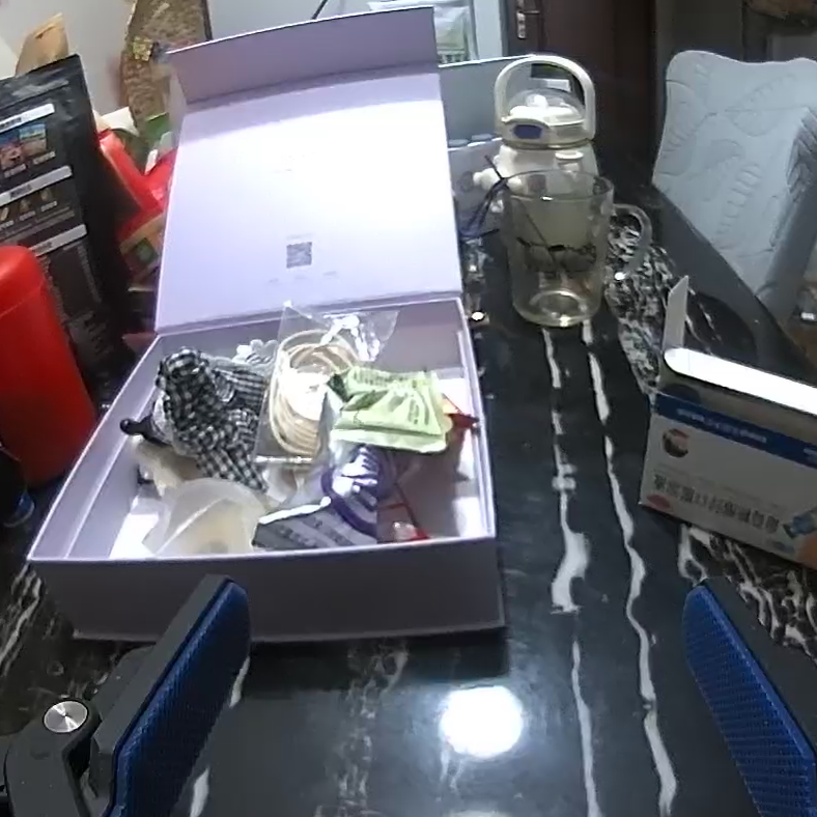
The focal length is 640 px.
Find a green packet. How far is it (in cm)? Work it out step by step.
Pixel: (396, 402)
Edge pixels: (339, 399), (448, 414)
Span in the image = √((448 − 339)² + (414 − 399)²) = 110 px
Real span ≈ 5.4 cm
Distance from the camera = focal length × real span ÷ span in the image = 640 × 5.4 ÷ 110 = 31.4 cm
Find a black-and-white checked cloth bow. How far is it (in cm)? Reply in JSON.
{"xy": [205, 402], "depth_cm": 32.0}
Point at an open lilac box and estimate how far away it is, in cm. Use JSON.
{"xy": [273, 601], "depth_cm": 25.8}
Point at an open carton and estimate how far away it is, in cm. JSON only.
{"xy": [764, 456], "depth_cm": 27.1}
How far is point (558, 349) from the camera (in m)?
0.47
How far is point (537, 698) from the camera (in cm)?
24.4
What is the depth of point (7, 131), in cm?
35.5
